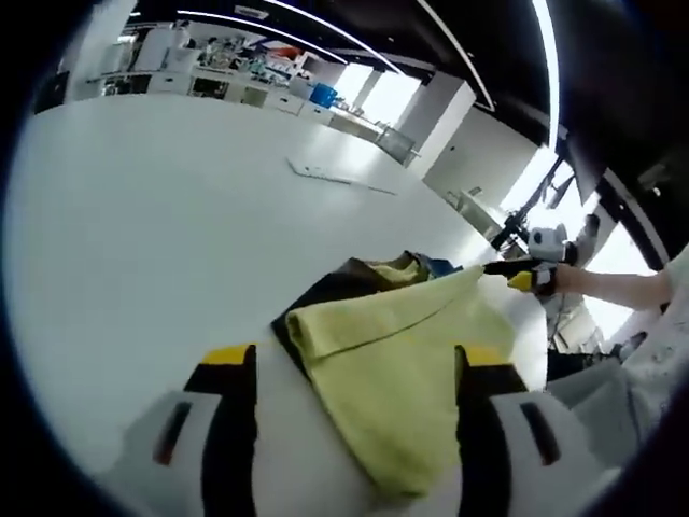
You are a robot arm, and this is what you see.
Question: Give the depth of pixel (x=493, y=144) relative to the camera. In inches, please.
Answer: around 152.4 in

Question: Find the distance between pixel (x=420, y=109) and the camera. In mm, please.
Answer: around 3718 mm

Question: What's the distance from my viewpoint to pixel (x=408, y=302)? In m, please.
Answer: around 0.230 m

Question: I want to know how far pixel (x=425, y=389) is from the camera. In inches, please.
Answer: around 6.5 in

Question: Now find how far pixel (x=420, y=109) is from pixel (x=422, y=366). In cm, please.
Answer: around 477.2 cm

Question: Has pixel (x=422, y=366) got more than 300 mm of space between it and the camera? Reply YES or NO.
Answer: NO

